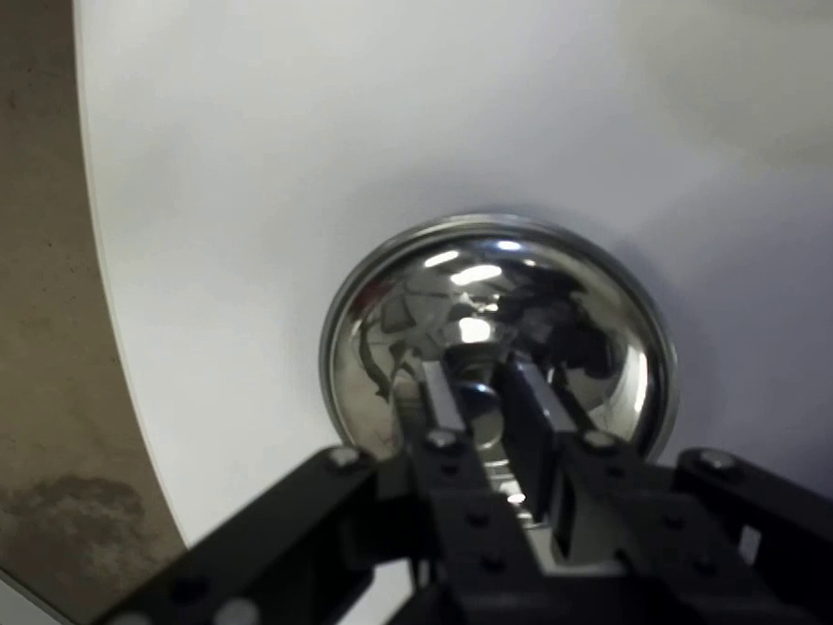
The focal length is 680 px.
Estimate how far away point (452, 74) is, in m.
0.183
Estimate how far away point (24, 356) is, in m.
1.195
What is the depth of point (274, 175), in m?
0.202
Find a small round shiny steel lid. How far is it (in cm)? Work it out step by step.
Location: (489, 281)
Endpoints: (333, 303), (674, 400)
Apparent span = √((674 − 333)² + (400 − 303)²) = 355 px
True span ≈ 9.6 cm
Distance from the camera = focal length × true span ÷ apparent span = 680 × 9.6 ÷ 355 = 18.4 cm
